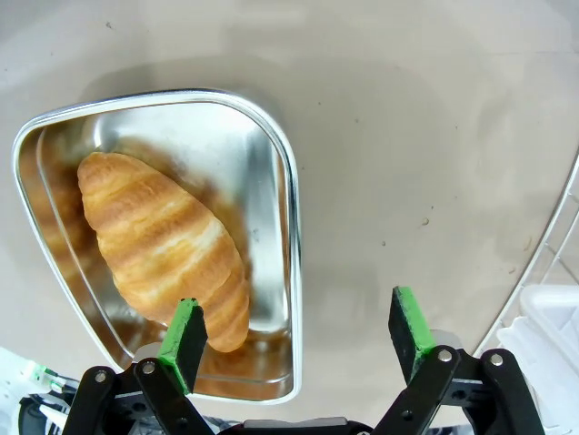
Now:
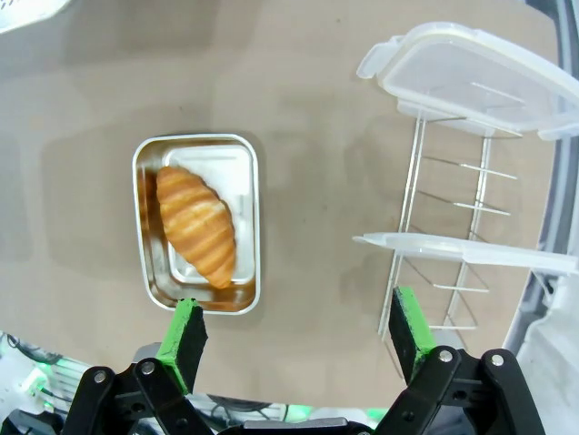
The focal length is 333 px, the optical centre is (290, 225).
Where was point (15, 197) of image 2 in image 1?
out of view
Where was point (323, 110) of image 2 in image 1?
[444, 19]
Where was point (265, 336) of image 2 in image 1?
[302, 381]
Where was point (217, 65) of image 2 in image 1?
out of view
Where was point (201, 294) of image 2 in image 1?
hidden
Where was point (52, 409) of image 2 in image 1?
[58, 388]
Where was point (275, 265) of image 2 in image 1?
[323, 308]
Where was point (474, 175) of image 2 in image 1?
out of view
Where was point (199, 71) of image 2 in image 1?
out of view
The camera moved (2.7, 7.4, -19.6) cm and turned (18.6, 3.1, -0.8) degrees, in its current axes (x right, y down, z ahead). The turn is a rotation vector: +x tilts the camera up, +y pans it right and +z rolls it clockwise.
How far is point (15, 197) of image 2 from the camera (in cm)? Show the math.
In image 1: out of view, so can't triangulate
Depth by eye ≈ 37.2 cm
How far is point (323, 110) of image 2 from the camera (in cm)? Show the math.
In image 1: (444, 19)
Lens distortion: too large to triangulate
Depth by eye ≈ 33.6 cm
